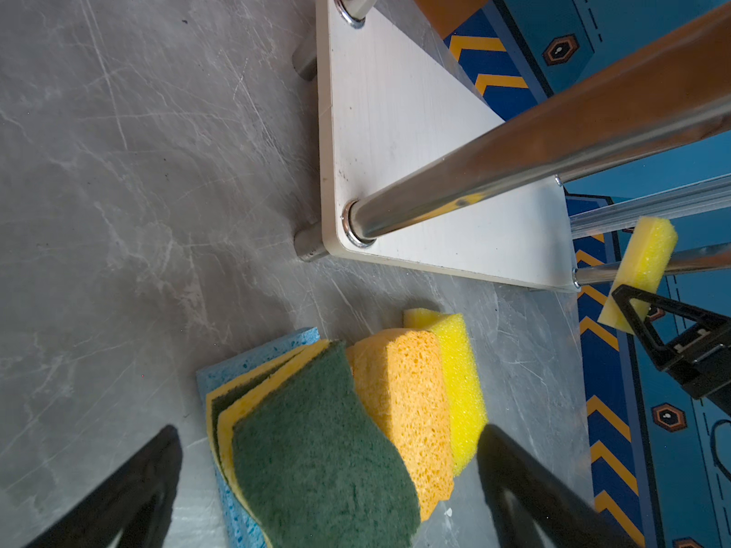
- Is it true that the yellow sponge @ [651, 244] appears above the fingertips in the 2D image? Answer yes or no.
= yes
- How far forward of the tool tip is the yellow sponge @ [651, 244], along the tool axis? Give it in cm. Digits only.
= 23.2
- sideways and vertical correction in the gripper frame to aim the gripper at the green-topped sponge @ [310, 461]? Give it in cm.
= left by 0.8, down by 4.4
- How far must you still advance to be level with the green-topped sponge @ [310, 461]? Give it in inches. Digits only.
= 1.0
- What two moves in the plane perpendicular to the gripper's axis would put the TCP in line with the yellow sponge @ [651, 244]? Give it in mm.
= right by 339, down by 35
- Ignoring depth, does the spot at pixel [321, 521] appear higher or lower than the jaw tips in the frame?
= lower
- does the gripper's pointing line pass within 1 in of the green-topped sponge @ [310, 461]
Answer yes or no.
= no
